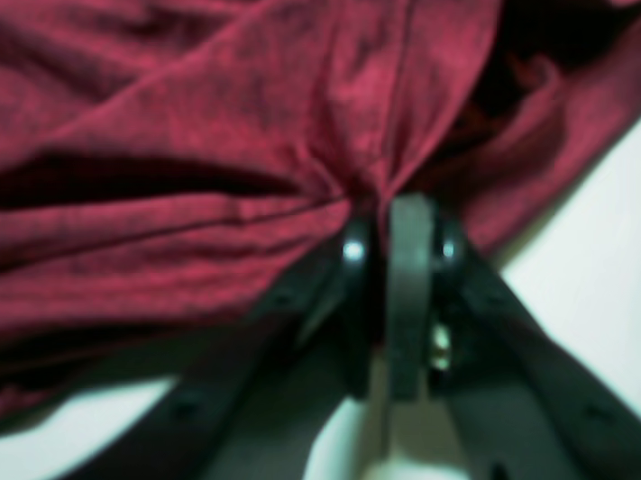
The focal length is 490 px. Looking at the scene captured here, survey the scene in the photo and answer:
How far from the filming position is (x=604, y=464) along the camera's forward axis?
0.163 ft

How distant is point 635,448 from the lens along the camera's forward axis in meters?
0.052

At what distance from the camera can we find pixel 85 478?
0.182 ft

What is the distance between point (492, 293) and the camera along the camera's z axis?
0.276 ft

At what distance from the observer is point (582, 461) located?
51mm

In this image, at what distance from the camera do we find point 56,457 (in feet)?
0.429

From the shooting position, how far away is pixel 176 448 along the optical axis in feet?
0.191

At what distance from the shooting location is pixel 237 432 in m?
0.063
